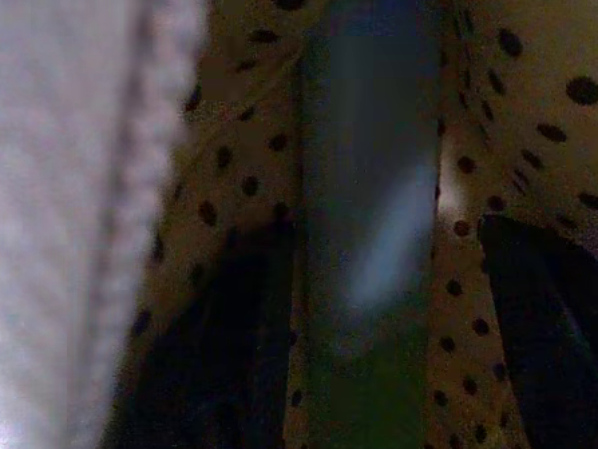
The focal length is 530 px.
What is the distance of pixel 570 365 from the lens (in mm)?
68

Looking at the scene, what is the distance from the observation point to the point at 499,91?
0.253ft

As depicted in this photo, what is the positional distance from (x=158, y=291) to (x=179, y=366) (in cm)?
1.1

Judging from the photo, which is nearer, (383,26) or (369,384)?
(383,26)

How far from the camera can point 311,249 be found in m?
0.105

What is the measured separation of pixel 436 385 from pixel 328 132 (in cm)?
7.0

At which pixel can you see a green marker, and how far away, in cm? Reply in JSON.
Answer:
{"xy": [365, 226], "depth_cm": 9.8}

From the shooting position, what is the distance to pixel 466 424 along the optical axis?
0.403 feet

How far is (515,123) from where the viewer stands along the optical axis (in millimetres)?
79

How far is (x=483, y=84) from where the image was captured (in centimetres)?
8.0

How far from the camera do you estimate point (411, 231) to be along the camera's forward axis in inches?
3.95

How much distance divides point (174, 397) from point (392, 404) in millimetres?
66

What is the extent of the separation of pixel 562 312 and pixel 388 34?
49 millimetres

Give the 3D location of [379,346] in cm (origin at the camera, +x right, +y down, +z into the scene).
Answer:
(1.6, 2.5, 10.9)

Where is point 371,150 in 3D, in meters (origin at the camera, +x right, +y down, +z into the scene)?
(0.013, -0.013, 0.093)

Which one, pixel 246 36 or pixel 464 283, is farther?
pixel 464 283

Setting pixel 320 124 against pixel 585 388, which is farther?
pixel 320 124

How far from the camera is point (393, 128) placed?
0.092 metres
